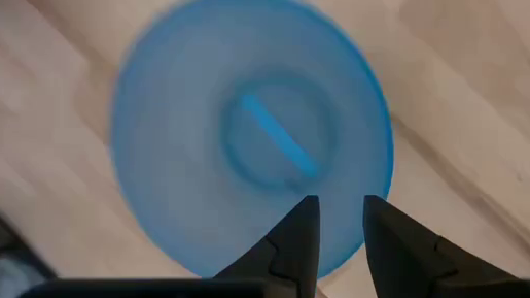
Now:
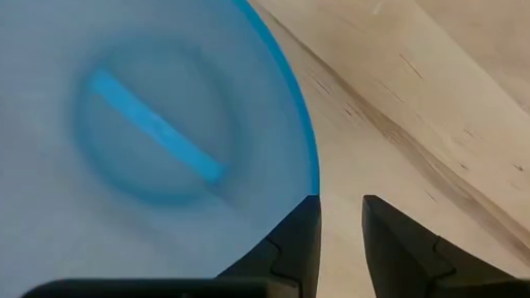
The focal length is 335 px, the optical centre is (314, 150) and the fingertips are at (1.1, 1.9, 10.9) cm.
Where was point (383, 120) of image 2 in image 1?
[415, 138]
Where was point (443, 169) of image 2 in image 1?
[458, 175]
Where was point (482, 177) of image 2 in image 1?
[489, 184]
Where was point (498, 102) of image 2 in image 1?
[499, 126]
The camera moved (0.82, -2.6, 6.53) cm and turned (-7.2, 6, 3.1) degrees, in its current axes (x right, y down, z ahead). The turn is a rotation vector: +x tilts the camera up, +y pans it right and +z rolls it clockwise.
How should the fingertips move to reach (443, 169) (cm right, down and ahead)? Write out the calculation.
Same point in image 1: (458, 175)
Lens distortion: small
Without the rotation = (458, 175) rotated by (7.2, -6, -3.1) degrees = (418, 126)
Shift in y = 126 - 169 = -43 px
Pixels from centre = 126 - 150 = -24 px
Depth = (focal length * move down - pixels from centre * move ahead) / shift = (335 * (-2.6) - (-24) * 6.53) / (-43) = (-871 - (-156.72)) / (-43) = -714.28 / (-43) = 16.6 cm
Right of the camera = (x - centre x) * depth / focal length = (443 - 314) * 16.6 / 335 = 6.4 cm
Down from the camera = (y - centre y) * depth / focal length = (169 - 150) * 16.6 / 335 = 0.9 cm
From the fingertips = (right, down, depth) - fingertips = (6.4, 0.9, 16.6) - (1.1, 1.9, 10.9) = (5.3, -1.0, 5.7) cm
Would the fingertips close on that exact spot? no
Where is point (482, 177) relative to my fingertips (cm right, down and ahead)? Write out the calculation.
Same point in image 1: (489, 184)
Lens distortion: small
Without the rotation = (489, 184) rotated by (7.2, -6, -3.1) degrees = (446, 133)
Shift in y = 133 - 177 = -44 px
Pixels from centre = 133 - 150 = -17 px
Depth = (focal length * move down - pixels from centre * move ahead) / shift = (335 * (-2.6) - (-17) * 6.53) / (-44) = (-871 - (-111.01)) / (-44) = -759.99 / (-44) = 17.3 cm
Right of the camera = (x - centre x) * depth / focal length = (482 - 314) * 17.3 / 335 = 8.7 cm
Down from the camera = (y - centre y) * depth / focal length = (177 - 150) * 17.3 / 335 = 1.4 cm
From the fingertips = (right, down, depth) - fingertips = (8.7, 1.4, 17.3) - (1.1, 1.9, 10.9) = (7.6, -0.5, 6.4) cm
Would the fingertips close on that exact spot? no
